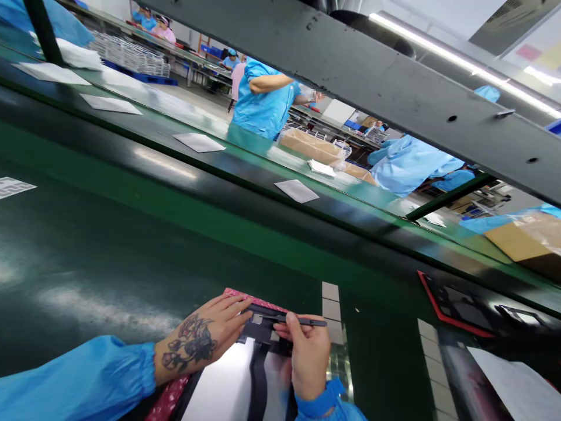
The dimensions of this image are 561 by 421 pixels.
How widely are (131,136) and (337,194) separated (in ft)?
3.100

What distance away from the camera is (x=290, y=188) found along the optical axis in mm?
767

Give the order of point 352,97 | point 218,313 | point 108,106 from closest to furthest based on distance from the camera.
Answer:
point 352,97
point 218,313
point 108,106

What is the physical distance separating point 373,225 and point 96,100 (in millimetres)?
1532

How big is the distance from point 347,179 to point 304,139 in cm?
70.0

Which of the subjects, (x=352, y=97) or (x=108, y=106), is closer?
(x=352, y=97)

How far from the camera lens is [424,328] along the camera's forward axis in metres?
0.483

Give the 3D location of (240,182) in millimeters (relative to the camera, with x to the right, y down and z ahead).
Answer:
(-159, -148, 711)

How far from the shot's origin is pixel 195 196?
0.530 meters

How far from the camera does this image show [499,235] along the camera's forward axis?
167.8 cm

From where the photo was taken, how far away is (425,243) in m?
1.137

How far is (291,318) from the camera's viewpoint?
0.314 m

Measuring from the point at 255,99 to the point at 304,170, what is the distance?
0.699 m

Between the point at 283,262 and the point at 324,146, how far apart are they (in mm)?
1493

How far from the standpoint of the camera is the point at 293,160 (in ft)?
3.762

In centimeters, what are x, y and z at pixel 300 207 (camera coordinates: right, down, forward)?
(7.5, -1.7, 68.2)

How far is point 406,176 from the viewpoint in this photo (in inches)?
60.96

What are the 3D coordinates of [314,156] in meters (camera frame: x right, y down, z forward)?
(0.243, -0.514, 1.290)

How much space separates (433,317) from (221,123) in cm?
183.7

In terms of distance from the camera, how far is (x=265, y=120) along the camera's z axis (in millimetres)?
1239

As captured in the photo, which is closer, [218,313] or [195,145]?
[218,313]

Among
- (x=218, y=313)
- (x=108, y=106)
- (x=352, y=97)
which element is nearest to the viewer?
(x=352, y=97)
